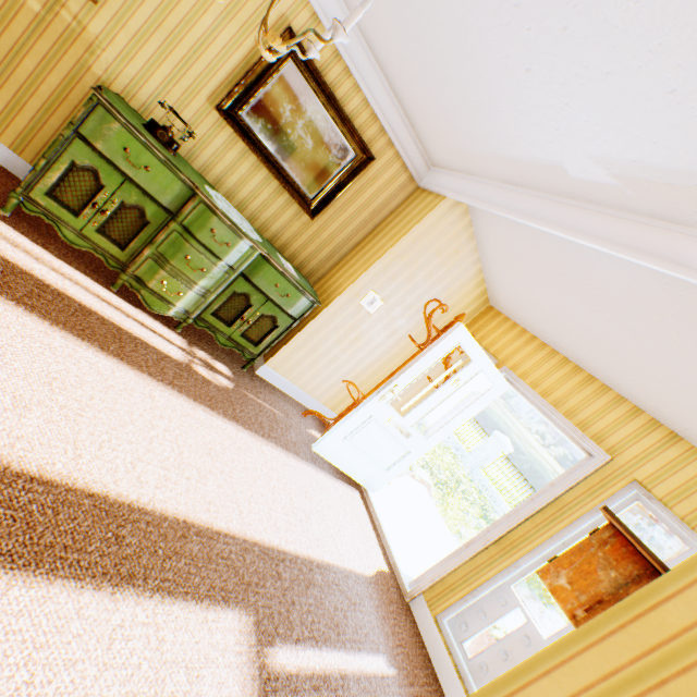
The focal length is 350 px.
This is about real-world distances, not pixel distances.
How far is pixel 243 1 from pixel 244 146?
1094 mm

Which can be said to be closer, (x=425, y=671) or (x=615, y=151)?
(x=615, y=151)

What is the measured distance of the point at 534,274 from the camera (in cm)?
349

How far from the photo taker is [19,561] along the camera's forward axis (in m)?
1.36

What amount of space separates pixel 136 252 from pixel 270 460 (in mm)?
2210

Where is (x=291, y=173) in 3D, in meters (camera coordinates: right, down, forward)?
(-0.63, -1.91, 3.81)

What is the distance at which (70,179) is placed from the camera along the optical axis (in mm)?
2693

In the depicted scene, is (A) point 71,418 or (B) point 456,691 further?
(B) point 456,691

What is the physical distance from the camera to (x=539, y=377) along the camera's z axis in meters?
3.83

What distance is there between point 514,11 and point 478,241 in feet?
8.16

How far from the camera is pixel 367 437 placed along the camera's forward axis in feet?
13.0

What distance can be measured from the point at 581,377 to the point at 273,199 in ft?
12.4

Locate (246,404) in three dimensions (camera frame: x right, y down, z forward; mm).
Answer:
(-1043, 574, 3568)

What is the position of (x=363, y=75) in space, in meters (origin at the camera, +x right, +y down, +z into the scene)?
(0.15, -2.75, 3.51)

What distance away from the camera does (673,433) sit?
2879mm

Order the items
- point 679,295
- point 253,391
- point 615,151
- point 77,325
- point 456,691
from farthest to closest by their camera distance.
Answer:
point 253,391 > point 456,691 > point 77,325 > point 679,295 > point 615,151

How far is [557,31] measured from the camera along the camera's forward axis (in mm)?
1700

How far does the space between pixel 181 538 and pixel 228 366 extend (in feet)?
6.86

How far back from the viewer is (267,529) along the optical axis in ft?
8.37

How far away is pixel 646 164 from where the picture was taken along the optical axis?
1.83 meters

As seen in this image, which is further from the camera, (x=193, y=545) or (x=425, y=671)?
(x=425, y=671)

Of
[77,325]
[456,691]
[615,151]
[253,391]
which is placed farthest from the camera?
[253,391]

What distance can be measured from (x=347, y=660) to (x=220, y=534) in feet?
3.94
